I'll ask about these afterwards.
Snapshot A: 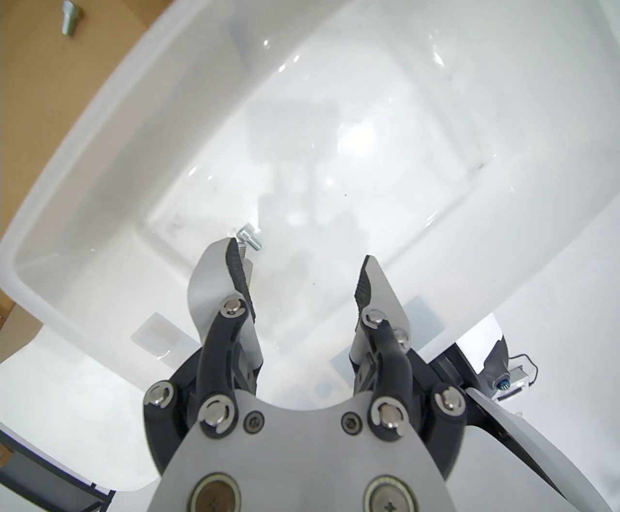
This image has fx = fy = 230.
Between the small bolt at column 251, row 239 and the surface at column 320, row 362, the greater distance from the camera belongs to the surface at column 320, row 362.
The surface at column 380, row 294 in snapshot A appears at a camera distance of 10.4 centimetres.
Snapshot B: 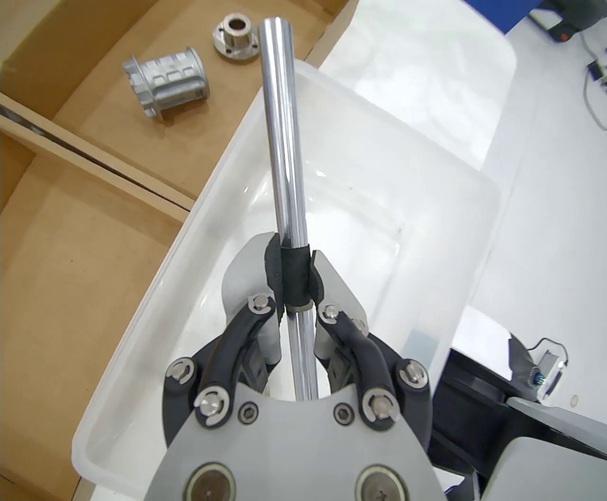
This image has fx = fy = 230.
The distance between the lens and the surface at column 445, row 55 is 29.0 centimetres.
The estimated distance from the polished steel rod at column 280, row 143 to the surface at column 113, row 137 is 20.8 centimetres.
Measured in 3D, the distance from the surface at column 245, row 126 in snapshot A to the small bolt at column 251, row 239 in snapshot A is 8.5 centimetres.
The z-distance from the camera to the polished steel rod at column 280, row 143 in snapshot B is 11.0 centimetres.
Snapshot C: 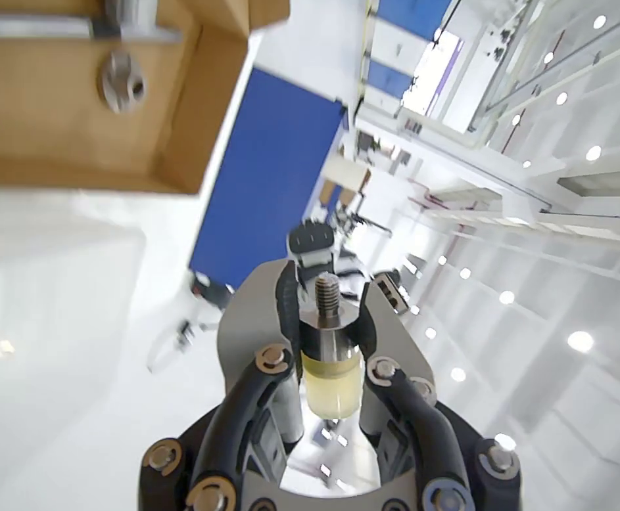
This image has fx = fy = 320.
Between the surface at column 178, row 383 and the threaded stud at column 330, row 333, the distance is 351.6 centimetres.
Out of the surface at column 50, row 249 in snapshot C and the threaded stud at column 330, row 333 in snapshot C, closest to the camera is the threaded stud at column 330, row 333 in snapshot C.
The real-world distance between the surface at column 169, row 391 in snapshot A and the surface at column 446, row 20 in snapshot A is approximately 28.1 centimetres.
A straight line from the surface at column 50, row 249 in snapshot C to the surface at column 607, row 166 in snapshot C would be 642.0 centimetres long.
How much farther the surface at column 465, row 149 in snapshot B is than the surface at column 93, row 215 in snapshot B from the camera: 7.1 centimetres.
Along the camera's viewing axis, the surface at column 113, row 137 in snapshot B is 21.1 centimetres out.
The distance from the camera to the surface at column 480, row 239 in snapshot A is 21.1 centimetres.
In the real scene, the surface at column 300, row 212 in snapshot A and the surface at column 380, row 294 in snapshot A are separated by 10.9 centimetres, point to point.
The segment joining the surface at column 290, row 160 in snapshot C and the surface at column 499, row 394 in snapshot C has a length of 613.5 centimetres.
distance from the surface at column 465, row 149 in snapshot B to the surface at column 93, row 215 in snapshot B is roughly 43.0 centimetres
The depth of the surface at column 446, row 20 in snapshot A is 15.6 centimetres.
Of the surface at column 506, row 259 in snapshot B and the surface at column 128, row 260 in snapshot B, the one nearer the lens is the surface at column 128, row 260 in snapshot B.
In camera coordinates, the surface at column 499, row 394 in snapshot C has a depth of 516.4 centimetres.
